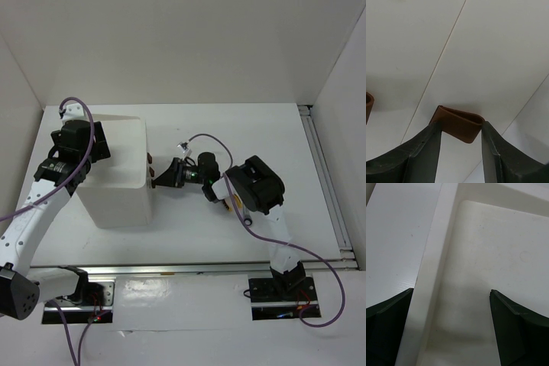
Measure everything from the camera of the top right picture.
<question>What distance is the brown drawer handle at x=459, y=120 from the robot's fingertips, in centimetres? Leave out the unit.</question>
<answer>0.4</answer>
